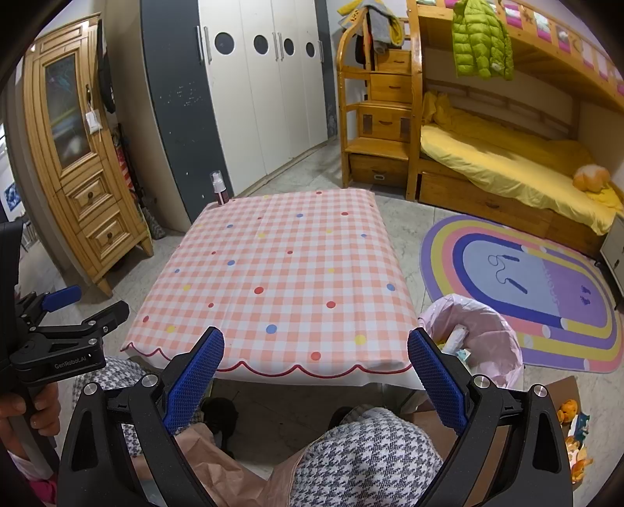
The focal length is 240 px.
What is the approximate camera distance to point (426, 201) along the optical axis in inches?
52.37

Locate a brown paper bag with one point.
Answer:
(218, 468)

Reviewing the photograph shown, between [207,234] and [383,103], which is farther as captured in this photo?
[383,103]

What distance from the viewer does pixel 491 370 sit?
0.428m

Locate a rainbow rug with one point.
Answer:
[546, 281]

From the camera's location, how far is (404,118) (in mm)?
1351

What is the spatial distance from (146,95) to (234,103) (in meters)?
0.610

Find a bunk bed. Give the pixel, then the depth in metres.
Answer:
(507,164), 0.996 metres

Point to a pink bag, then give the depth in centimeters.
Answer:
(480, 339), 49.1 centimeters

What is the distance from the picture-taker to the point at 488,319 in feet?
1.518

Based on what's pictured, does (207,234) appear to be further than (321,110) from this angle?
No

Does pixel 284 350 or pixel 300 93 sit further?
pixel 300 93

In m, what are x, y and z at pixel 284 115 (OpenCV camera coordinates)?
(-0.249, -1.228, 1.693)

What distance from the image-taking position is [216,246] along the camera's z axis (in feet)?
1.552

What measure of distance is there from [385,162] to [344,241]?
1208 mm

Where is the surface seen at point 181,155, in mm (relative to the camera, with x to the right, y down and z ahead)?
(-708, -582, 1031)

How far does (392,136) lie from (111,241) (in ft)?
6.188

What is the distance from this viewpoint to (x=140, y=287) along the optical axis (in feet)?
3.376

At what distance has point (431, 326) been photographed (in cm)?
47.4

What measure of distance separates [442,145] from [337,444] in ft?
4.743

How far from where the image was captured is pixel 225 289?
378 millimetres
